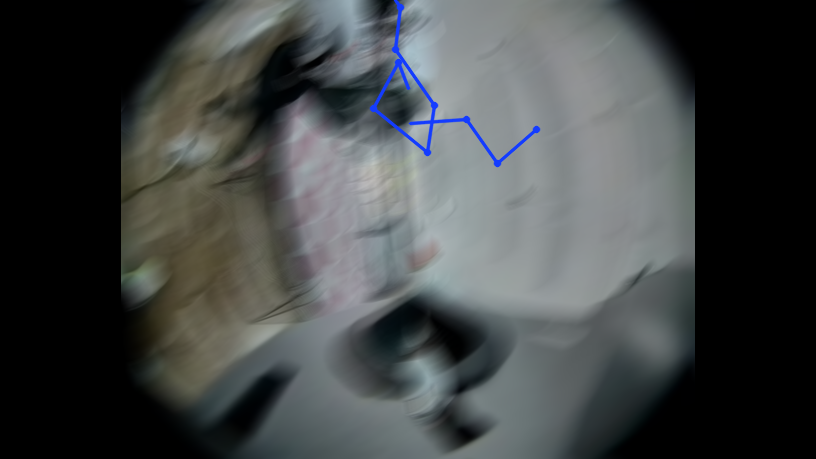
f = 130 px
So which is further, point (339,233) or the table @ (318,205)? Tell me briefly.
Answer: Point (339,233) sits farther back.
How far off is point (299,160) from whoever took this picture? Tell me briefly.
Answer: About 34.4 cm from the camera.
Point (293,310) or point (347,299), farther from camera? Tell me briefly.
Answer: Point (293,310) is more distant.
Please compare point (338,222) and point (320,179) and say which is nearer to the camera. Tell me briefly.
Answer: Should be point (320,179).
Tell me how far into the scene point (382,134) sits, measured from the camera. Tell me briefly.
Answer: I'd say 80.5 cm.
